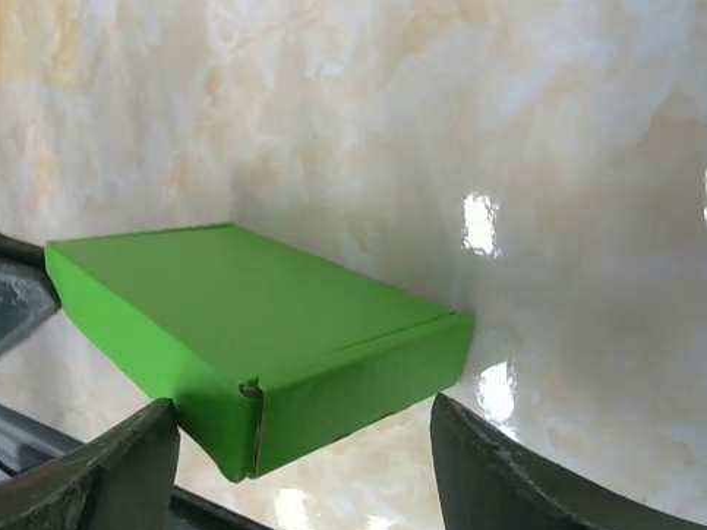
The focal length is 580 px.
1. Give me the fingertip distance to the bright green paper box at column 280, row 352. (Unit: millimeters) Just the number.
20
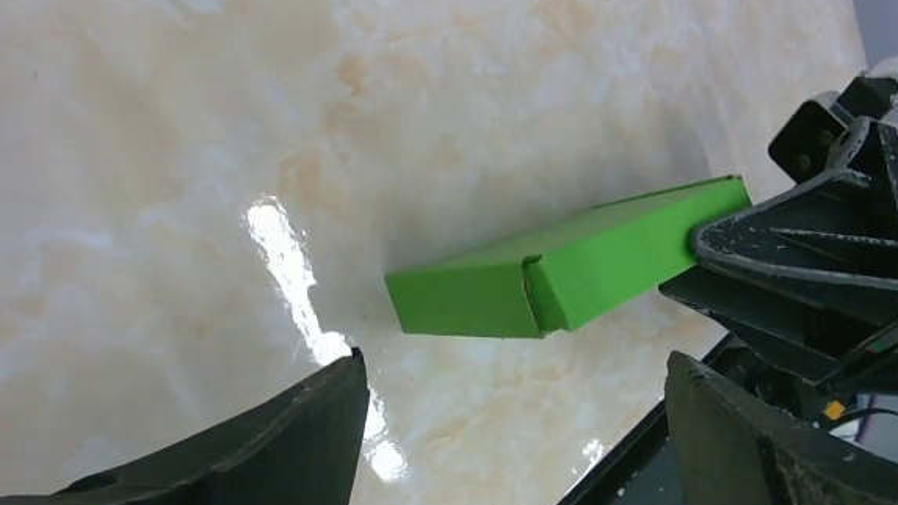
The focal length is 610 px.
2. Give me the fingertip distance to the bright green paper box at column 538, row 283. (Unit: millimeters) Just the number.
35
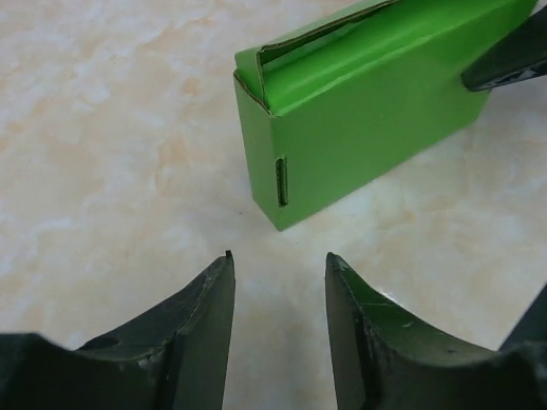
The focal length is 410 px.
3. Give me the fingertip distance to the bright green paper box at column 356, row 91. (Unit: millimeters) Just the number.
68
